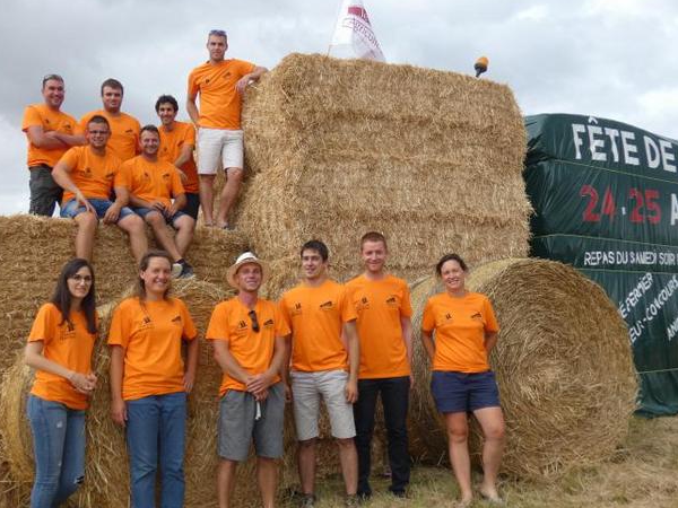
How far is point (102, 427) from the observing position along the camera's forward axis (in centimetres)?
431

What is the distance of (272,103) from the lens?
6241 mm

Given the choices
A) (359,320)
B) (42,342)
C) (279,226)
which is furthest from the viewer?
(279,226)

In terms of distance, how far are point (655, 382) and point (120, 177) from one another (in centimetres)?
671

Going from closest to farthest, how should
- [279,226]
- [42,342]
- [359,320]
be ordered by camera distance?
1. [42,342]
2. [359,320]
3. [279,226]

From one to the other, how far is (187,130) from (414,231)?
228cm

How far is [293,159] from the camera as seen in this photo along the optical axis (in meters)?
6.10

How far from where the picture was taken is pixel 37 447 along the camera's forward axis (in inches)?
154

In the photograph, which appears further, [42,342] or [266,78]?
[266,78]

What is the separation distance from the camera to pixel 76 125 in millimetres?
6364

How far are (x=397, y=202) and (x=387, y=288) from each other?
1589 millimetres

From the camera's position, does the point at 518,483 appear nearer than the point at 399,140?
Yes

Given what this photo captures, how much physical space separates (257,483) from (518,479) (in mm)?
1947

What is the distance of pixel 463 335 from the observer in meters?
4.98

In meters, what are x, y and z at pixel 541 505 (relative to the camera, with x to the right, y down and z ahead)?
(1.27, 1.58, 4.63)

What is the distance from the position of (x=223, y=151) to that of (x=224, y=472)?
3.14 m

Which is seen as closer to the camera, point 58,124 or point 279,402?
point 279,402

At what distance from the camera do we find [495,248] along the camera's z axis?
277 inches

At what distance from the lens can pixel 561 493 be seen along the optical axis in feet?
16.4

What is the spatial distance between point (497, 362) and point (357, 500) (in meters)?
1.56

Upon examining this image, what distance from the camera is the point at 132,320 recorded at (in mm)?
4280

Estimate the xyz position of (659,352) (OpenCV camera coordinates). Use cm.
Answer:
(391, 121, 903)

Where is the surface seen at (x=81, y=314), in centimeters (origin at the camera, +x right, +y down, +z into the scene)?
(-148, 35, 421)
